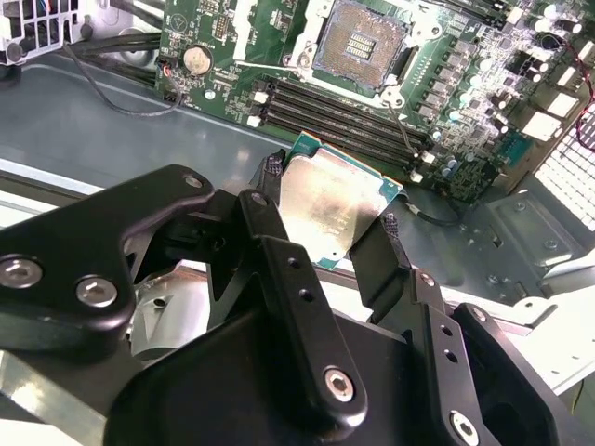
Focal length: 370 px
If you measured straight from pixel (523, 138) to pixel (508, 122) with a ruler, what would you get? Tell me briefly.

Approximately 2.0 centimeters.

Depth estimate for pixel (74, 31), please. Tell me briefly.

Roughly 27.5 centimeters.

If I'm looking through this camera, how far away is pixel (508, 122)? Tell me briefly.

30.3 centimeters or so.

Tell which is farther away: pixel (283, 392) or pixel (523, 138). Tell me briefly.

Pixel (523, 138).

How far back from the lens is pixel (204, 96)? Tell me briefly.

It's roughly 30.0 centimeters from the lens.

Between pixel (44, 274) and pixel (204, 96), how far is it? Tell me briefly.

26.4 centimeters or so.

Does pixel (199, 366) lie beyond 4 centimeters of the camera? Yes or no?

yes

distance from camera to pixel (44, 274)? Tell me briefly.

The camera is 6.2 centimeters from pixel (44, 274).

